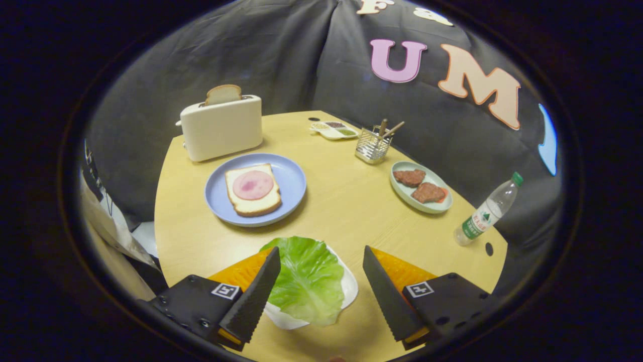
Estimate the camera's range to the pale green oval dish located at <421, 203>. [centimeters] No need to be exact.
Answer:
33 cm.
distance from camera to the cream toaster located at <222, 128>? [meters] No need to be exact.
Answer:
0.33 m.
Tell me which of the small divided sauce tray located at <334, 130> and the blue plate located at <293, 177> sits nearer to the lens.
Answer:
The blue plate.
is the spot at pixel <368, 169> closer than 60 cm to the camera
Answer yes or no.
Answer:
Yes.
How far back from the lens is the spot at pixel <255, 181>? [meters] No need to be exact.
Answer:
0.32 m.
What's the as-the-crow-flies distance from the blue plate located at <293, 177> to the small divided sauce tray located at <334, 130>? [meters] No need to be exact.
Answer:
0.34 m.
